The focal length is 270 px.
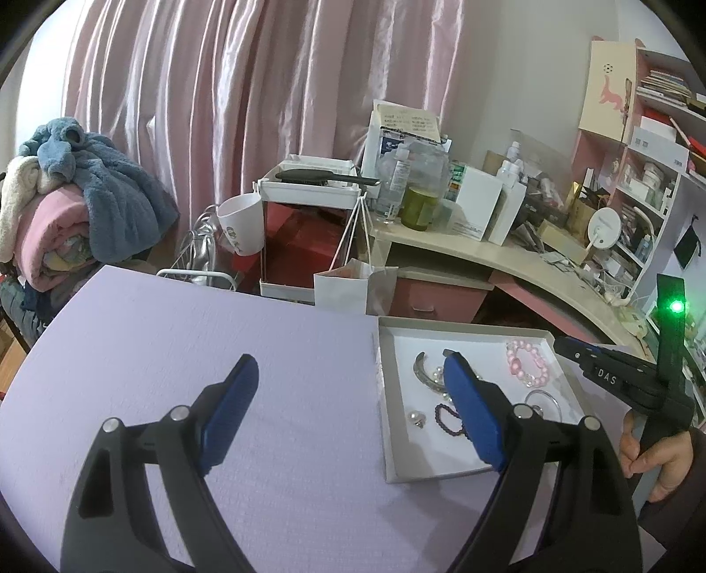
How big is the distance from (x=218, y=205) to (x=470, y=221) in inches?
30.73

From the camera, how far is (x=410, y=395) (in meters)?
0.265

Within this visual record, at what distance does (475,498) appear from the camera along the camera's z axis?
0.173 meters

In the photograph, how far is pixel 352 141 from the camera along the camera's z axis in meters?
0.815

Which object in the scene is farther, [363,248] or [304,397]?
[363,248]

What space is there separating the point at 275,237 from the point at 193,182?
19.46 inches

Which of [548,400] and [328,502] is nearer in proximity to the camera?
[328,502]

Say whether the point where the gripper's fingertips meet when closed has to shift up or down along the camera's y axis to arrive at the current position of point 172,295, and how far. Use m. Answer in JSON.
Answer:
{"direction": "up", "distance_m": 0.025}

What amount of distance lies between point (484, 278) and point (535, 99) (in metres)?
0.806

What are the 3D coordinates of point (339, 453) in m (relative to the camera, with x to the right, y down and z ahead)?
(-0.011, 0.143, 0.203)

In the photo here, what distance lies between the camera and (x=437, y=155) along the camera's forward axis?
0.598 metres

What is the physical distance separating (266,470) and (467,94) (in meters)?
1.110

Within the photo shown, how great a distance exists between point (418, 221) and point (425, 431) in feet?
1.674

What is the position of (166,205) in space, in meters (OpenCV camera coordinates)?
(-0.689, -0.309, 0.803)

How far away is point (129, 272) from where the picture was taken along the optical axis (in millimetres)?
326

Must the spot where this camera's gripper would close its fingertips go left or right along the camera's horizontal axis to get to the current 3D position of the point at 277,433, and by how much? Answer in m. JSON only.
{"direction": "left", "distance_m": 0.065}

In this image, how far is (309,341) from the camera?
30.2 cm

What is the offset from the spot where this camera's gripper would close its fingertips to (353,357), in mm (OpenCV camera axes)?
(2, 42, 164)

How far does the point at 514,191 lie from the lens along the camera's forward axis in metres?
0.621

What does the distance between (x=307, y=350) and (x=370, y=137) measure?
58.8 cm

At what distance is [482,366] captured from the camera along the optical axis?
0.310 metres

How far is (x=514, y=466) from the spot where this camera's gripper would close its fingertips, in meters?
0.092

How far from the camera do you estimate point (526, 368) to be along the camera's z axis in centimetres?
31.6

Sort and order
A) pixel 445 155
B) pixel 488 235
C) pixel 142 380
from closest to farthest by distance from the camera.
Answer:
pixel 142 380 < pixel 445 155 < pixel 488 235

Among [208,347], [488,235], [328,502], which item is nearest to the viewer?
[328,502]

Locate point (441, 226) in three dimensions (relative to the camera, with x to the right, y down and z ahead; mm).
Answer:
(243, -168, 697)

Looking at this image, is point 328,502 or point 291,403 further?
point 291,403
